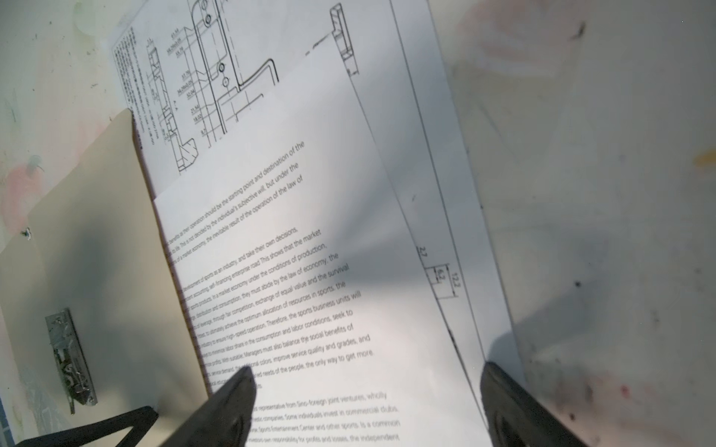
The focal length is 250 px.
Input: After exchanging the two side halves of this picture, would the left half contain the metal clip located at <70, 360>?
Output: no
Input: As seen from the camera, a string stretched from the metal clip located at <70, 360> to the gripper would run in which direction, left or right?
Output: right
